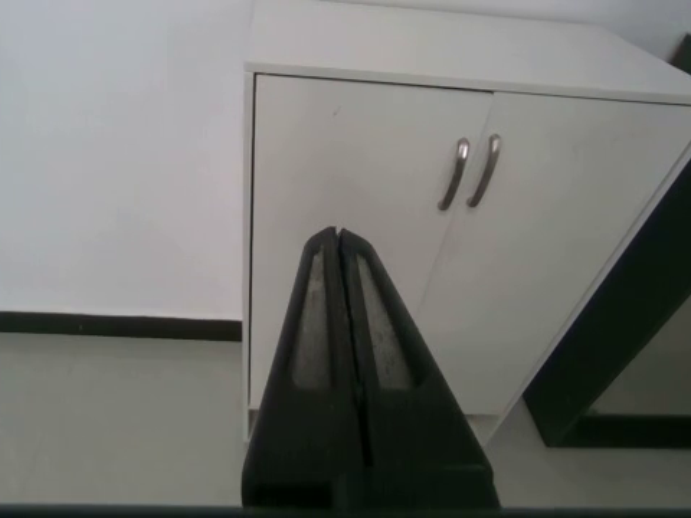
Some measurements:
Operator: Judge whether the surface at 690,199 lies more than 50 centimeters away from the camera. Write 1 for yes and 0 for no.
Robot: 1
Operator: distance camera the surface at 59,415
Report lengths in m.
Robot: Roughly 0.886 meters.
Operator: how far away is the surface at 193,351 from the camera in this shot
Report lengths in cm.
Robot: The depth is 103.8 centimeters.
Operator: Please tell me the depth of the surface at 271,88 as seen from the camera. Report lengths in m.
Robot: I'd estimate 0.437 meters.
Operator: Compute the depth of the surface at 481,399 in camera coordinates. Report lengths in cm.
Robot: Close to 87.8 centimeters.
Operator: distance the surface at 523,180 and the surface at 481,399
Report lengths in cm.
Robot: ~46.8 centimeters
